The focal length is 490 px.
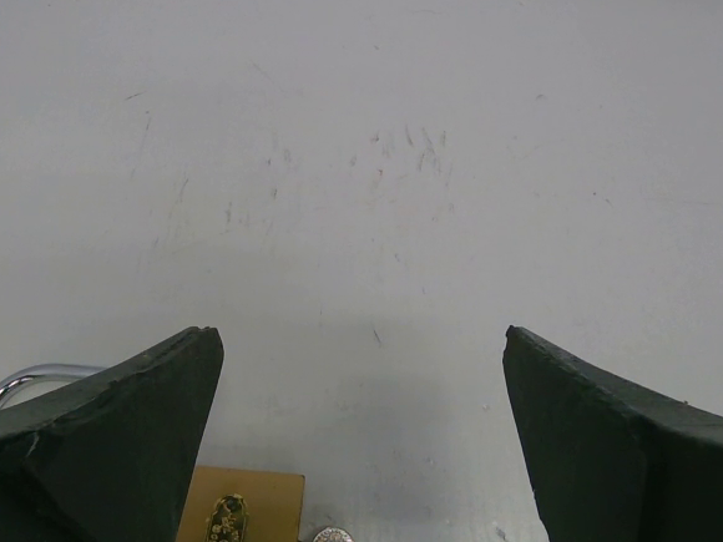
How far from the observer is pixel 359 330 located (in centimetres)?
21.9

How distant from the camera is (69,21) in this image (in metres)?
0.31

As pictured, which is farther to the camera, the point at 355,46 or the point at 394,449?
the point at 355,46

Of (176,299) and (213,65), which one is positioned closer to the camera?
(176,299)

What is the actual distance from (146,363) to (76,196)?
0.556ft

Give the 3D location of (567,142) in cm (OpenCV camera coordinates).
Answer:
(12.5, -7.7, 29.6)

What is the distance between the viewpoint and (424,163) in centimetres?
27.4

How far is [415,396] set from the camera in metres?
0.21

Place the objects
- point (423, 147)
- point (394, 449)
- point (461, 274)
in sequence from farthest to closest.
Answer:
1. point (423, 147)
2. point (461, 274)
3. point (394, 449)

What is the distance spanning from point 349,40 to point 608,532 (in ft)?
1.03

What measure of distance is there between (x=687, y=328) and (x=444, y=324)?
0.12m

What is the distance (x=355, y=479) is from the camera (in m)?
0.19

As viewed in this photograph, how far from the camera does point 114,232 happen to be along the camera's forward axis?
0.23 metres

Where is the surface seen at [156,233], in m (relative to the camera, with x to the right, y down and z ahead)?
(-0.098, -0.018, 0.233)

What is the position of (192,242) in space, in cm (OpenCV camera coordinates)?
(-8.1, -1.4, 23.3)

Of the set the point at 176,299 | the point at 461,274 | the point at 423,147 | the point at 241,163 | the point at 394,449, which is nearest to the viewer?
the point at 394,449

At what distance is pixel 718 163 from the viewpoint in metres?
0.30

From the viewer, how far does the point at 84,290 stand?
0.21 m

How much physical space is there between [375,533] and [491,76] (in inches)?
10.92

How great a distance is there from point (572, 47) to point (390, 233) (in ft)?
0.71

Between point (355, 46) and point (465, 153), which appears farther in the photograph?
point (355, 46)

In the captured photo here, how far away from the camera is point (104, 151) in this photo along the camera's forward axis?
25.6 cm

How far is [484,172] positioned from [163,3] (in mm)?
241
